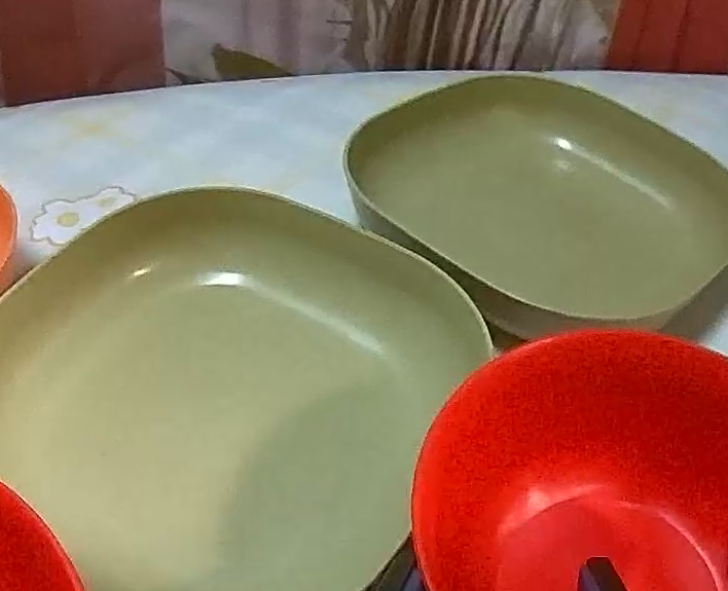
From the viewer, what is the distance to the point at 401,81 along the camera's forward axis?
41.6 centimetres

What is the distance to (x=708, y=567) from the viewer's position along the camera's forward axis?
182 millimetres

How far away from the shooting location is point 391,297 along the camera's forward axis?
0.815 feet

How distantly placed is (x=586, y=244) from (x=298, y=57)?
0.259 meters

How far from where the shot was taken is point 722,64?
19.56 inches

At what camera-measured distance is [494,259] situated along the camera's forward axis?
0.288 m

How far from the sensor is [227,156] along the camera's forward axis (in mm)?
342

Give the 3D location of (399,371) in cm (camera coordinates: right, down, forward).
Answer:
(1.1, 2.4, 23.9)

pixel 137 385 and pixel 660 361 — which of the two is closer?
pixel 660 361

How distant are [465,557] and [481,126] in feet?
0.717

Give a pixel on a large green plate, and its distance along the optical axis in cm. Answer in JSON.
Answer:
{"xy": [205, 397], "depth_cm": 23.4}

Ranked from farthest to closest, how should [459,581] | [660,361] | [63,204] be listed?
[63,204], [660,361], [459,581]

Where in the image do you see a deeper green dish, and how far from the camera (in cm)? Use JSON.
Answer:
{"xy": [553, 201], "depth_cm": 31.5}

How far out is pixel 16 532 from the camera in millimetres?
151

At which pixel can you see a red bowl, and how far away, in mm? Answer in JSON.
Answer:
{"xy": [615, 510], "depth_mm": 195}

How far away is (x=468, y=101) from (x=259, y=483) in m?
0.202

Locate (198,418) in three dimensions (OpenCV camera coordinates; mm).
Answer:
(-51, 36, 229)

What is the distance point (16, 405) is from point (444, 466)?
0.135 meters

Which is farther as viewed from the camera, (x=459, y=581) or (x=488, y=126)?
(x=488, y=126)

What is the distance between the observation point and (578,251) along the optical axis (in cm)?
29.6
